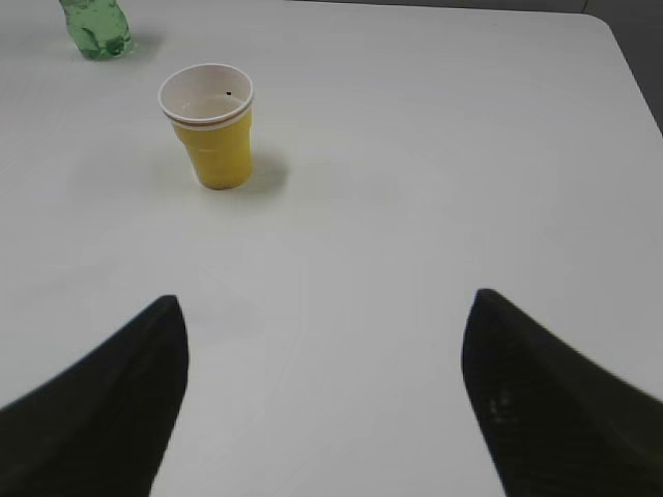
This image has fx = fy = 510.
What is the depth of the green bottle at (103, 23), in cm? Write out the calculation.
Real size ≈ 5.6 cm
Endpoints: (69, 33), (125, 18)
Apparent size = √((125 − 69)² + (33 − 18)²) = 58 px
Depth = focal length × real size / apparent size = 510 × 5.6 / 58 = 49.2 cm
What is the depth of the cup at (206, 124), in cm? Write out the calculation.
Real size ≈ 9.5 cm
Endpoints: (206, 64), (206, 185)
Apparent size = 185 − 64 = 121 px
Depth = focal length × real size / apparent size = 510 × 9.5 / 121 = 40.0 cm
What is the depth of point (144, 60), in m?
0.536
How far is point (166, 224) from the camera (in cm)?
40.2
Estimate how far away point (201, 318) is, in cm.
34.9
